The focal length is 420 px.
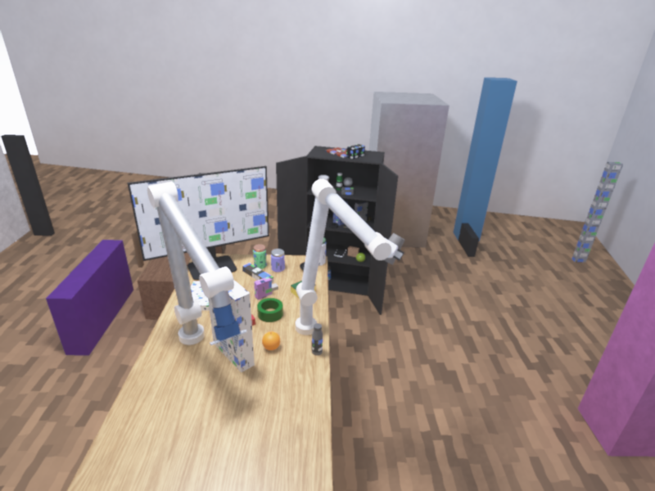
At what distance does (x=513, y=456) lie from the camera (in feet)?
7.012

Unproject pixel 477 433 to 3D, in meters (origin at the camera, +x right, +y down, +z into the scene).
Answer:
(0.801, 1.001, 2.249)

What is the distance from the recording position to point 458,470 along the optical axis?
2.057 m

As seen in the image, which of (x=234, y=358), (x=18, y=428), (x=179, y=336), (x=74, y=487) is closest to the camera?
(x=74, y=487)

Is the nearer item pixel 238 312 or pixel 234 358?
pixel 238 312

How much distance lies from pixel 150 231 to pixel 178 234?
24.91 inches

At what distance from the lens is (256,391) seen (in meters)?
1.446

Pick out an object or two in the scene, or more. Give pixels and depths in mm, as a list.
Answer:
- box [263,288]: 1893 mm
- jar [277,260]: 2074 mm
- monitor [209,210]: 1978 mm
- bottle [317,340]: 1570 mm

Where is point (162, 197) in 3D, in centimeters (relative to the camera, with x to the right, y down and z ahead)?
(-55.2, -16.0, 141.1)

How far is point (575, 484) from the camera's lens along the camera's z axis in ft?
6.626

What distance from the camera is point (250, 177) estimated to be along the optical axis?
2001 mm

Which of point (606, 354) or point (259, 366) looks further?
point (606, 354)

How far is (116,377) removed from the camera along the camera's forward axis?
2499 millimetres

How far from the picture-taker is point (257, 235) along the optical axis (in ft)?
7.084

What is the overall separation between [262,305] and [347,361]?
1073 mm

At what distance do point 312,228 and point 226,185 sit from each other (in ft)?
2.122

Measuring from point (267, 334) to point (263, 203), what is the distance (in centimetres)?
73.6

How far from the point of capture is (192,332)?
1.632m
